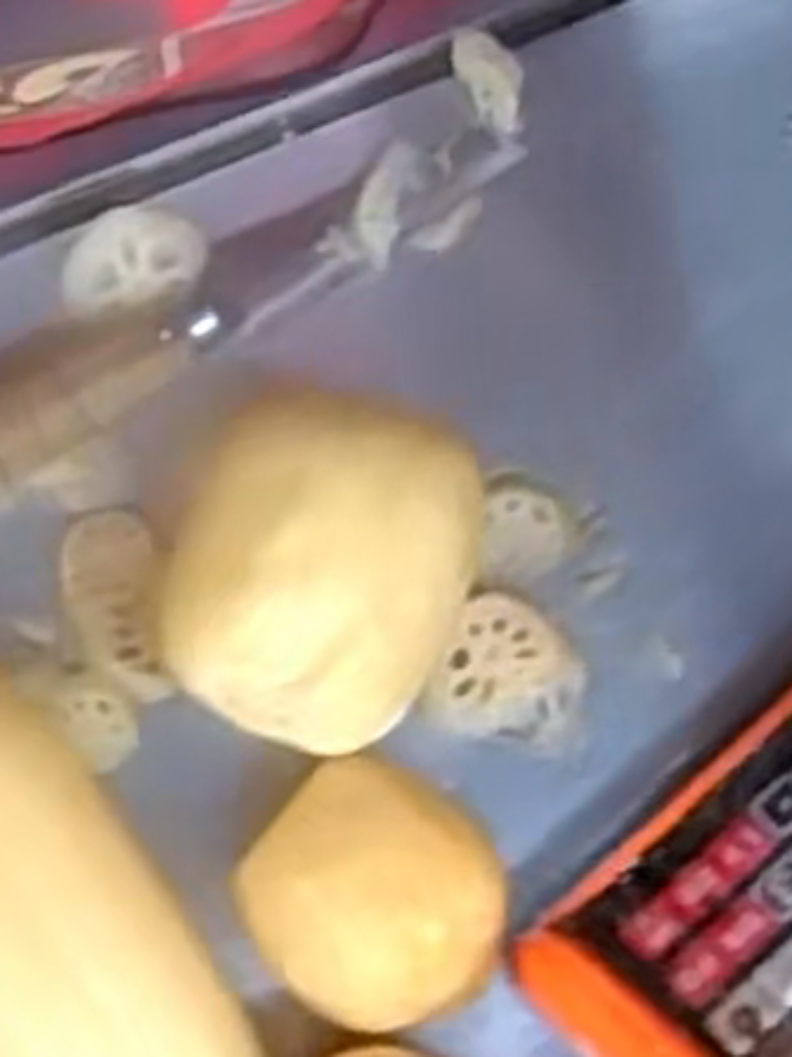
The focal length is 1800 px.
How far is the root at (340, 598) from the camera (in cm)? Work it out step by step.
Endpoints: (320, 393), (320, 758)
Physical size ≈ 10.0 cm
Size in the image = 758 - 393 = 365 px
Depth = focal length * physical size / size in the image = 1800 * 10.0 / 365 = 49.3 cm
